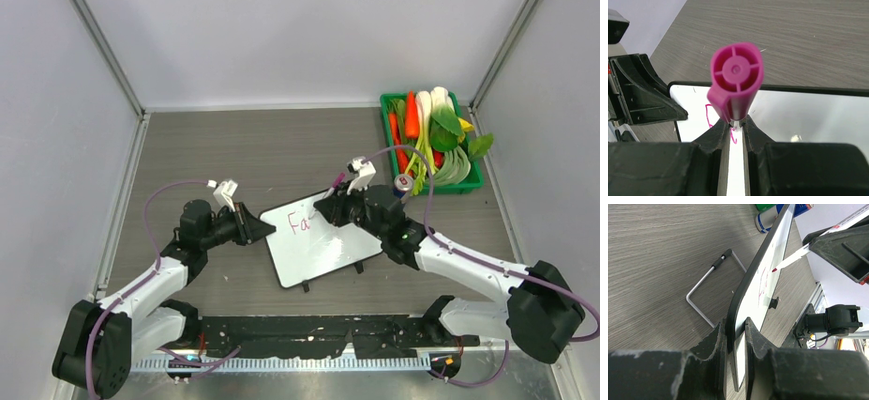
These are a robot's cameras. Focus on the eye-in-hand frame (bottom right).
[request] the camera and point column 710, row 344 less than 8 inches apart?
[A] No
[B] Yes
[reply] B
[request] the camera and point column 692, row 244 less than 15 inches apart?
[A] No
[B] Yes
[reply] B
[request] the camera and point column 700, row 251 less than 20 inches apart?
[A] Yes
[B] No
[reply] A
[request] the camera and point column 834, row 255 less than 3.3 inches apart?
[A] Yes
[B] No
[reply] B
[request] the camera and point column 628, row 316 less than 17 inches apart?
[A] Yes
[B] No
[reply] A
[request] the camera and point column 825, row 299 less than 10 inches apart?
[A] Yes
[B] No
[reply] B
